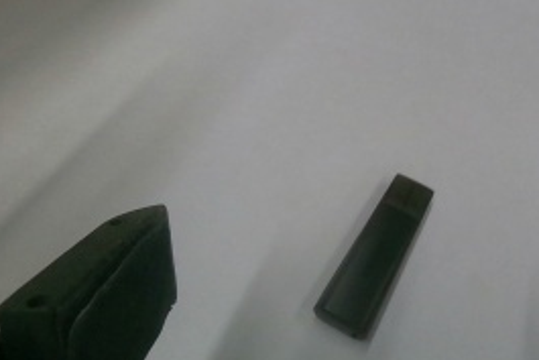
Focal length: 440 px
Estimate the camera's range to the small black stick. It's about 14.9 cm away.
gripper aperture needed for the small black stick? About 1.8 cm.
